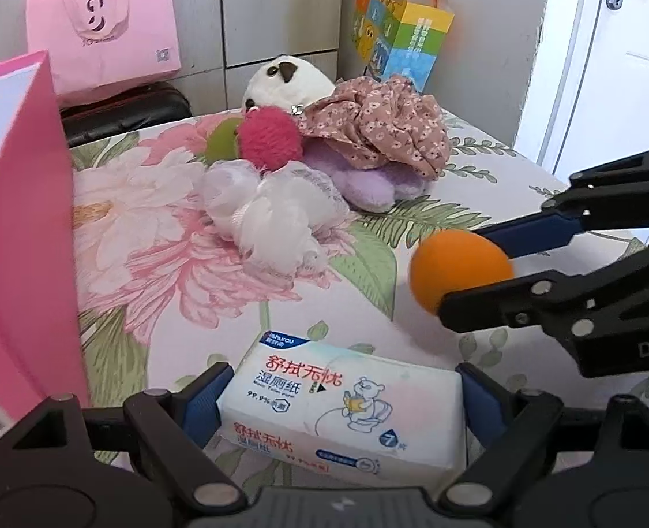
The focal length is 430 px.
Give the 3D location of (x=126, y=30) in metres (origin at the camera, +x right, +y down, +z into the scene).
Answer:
(-0.394, -0.461, 0.697)

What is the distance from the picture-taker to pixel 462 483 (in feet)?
0.201

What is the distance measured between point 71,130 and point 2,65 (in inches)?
20.64

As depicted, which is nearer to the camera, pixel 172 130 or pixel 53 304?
pixel 53 304

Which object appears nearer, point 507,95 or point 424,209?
point 424,209

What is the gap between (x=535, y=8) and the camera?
56.3 centimetres

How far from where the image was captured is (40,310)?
14.1 cm

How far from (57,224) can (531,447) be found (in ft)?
0.811

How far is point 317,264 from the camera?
233 millimetres

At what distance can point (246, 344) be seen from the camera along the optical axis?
20.2 centimetres

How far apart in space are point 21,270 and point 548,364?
0.242m

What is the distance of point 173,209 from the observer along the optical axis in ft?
0.930

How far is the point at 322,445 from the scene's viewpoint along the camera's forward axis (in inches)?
4.77

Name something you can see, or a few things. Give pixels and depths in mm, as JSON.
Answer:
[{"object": "white rectangular wet-wipe pack", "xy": [341, 410], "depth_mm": 129}]

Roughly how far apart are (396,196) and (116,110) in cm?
70.3

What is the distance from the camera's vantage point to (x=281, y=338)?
15.6 centimetres

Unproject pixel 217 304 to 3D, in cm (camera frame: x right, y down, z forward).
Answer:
(-5.6, 2.1, 22.1)

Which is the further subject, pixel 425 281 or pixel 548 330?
pixel 425 281
